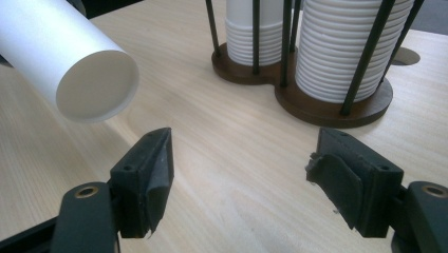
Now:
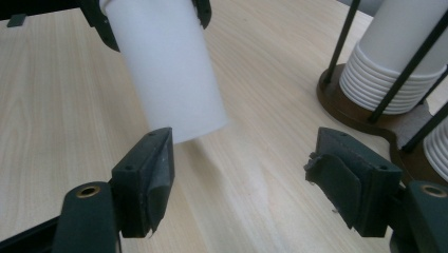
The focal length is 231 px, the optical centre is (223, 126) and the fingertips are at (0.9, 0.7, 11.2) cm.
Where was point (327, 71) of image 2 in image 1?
[214, 47]
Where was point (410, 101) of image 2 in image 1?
[277, 50]
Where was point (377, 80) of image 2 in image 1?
[244, 39]
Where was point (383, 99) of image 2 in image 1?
[253, 53]
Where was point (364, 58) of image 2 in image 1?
[230, 25]
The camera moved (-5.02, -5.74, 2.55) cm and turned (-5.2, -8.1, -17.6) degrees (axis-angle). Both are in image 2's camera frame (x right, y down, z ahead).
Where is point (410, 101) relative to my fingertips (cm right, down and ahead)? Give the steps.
Match in image 1: (277, 50)
Lens distortion: small
Corrected for the turn = (277, 50) rotated by (5.2, 8.1, 17.6) degrees = (341, 49)
Shift in x = 341 - 410 = -69 px
Pixels from centre = 341 - 223 = 118 px
Depth = (focal length · move right - pixels from centre · move ahead) / shift = (231 · (-5.02) - 118 · 2.55) / (-69) = (-1159.62 - 300.9) / (-69) = -1460.52 / (-69) = 21.2 cm
Right of the camera ≈ 17.4 cm
Down from the camera ≈ -2.3 cm
Offset = (right, down, depth) - fingertips = (17.4, -2.3, 21.2) - (0.9, 0.7, 11.2) = (16.5, -3.0, 10.0) cm
Is that point where the fingertips would close? no
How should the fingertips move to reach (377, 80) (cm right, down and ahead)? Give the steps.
Match in image 1: (244, 39)
Lens distortion: small
Corrected for the turn = (244, 39) rotated by (5.2, 8.1, 17.6) degrees = (309, 28)
Shift in x = 309 - 377 = -68 px
Pixels from centre = 309 - 223 = 86 px
Depth = (focal length · move right - pixels from centre · move ahead) / shift = (231 · (-5.02) - 86 · 2.55) / (-68) = (-1159.62 - 219.3) / (-68) = -1378.92 / (-68) = 20.3 cm
Right of the camera ≈ 13.7 cm
Down from the camera ≈ -4.1 cm
Offset = (right, down, depth) - fingertips = (13.7, -4.1, 20.3) - (0.9, 0.7, 11.2) = (12.8, -4.8, 9.1) cm
Is that point where the fingertips would close? no
